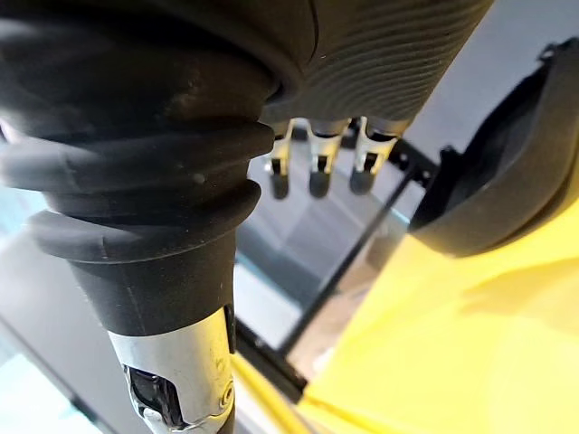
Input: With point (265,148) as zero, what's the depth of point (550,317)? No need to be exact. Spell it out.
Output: ten centimetres
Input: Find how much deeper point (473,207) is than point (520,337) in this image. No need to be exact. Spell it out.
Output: six centimetres
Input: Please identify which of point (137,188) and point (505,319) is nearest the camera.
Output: point (137,188)
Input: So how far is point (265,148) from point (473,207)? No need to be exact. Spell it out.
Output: twenty-four centimetres
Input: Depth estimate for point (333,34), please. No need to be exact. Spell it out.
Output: six centimetres
